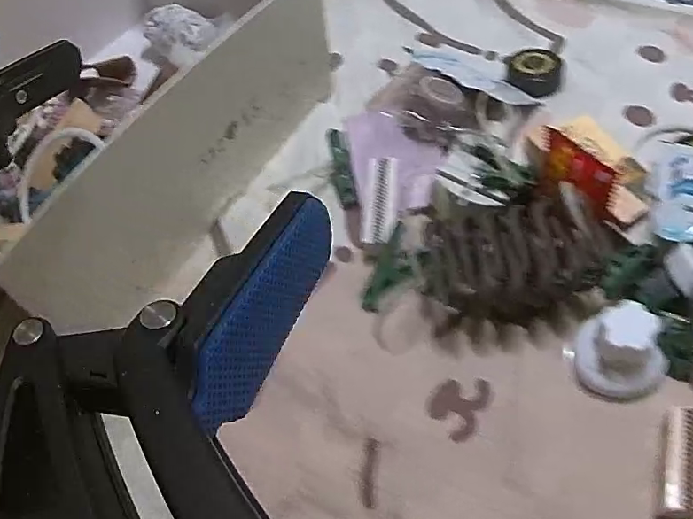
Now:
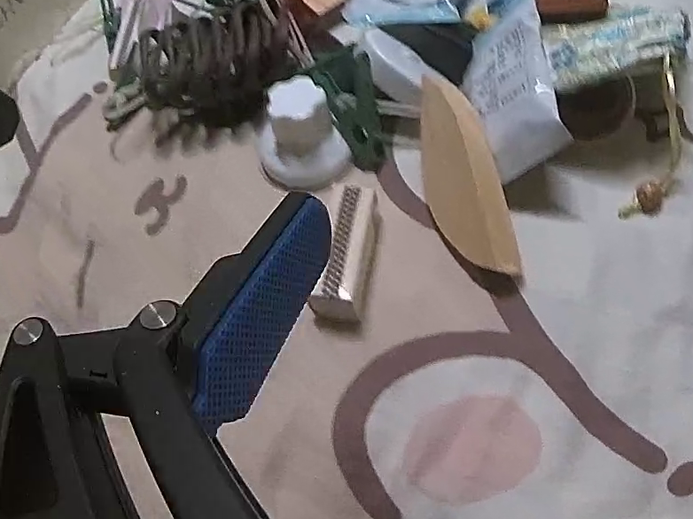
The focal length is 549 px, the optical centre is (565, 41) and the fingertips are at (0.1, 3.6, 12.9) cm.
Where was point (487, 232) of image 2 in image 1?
out of view
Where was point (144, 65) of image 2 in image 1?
[430, 259]
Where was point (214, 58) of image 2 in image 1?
[534, 272]
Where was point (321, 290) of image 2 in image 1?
[681, 504]
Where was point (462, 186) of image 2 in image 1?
out of view
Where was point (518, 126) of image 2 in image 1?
out of view
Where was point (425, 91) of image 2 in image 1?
out of view
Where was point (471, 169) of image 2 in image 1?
out of view
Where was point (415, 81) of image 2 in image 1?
out of view
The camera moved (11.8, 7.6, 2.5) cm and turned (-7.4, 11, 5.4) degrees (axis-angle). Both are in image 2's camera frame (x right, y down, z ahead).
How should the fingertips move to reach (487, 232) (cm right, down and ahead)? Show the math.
Match in image 1: out of view, so can't triangulate
Depth ≈ 19.9 cm
Right of the camera ≈ -3.0 cm
Down from the camera ≈ 7.3 cm
Offset = (right, down, depth) - fingertips = (-3.0, 7.3, 19.9) - (0.1, 3.6, 12.9) = (-3.1, 3.7, 7.0) cm
Is that point where the fingertips would close? no
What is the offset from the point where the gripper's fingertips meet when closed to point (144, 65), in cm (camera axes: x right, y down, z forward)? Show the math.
Match in image 1: (430, 259)
Lens distortion: too large to triangulate
Depth ≈ 22.3 cm
Right of the camera ≈ -21.9 cm
Down from the camera ≈ 1.2 cm
Offset = (right, down, depth) - fingertips = (-21.9, 1.2, 22.3) - (0.1, 3.6, 12.9) = (-22.0, -2.4, 9.4) cm
Is that point where the fingertips would close? no
